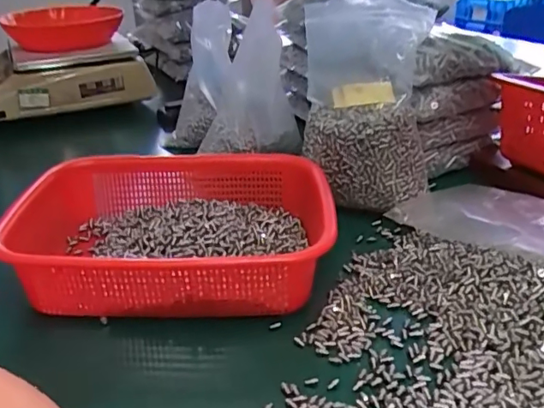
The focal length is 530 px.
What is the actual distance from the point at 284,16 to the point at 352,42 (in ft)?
0.73

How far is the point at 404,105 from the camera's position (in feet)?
1.81

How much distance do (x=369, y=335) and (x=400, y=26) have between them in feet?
1.06

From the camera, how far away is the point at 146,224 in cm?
55.9

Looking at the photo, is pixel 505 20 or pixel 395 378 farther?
pixel 505 20

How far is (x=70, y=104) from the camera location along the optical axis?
963 mm

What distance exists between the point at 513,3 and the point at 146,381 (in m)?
2.60

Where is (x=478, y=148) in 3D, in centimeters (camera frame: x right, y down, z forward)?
(26.1, -7.0, 69.4)

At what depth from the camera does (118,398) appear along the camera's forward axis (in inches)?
18.64

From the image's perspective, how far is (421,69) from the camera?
611 millimetres

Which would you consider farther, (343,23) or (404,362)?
(343,23)

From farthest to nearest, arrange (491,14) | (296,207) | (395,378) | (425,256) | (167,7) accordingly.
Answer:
(491,14) → (167,7) → (296,207) → (425,256) → (395,378)

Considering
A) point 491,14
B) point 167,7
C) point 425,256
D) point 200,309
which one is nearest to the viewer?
point 200,309

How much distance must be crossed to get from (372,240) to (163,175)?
0.24 metres

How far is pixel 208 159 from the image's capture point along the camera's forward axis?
58.4 cm

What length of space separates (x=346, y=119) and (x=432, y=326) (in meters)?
0.23

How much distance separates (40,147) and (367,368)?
77.1cm

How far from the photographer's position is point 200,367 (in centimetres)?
46.5

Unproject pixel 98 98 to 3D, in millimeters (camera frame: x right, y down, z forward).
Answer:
(-335, -204, 1005)

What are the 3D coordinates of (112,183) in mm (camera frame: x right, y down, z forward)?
(-182, -24, 597)

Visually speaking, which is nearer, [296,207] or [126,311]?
[126,311]

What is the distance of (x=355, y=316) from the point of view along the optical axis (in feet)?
1.47

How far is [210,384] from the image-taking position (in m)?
0.47
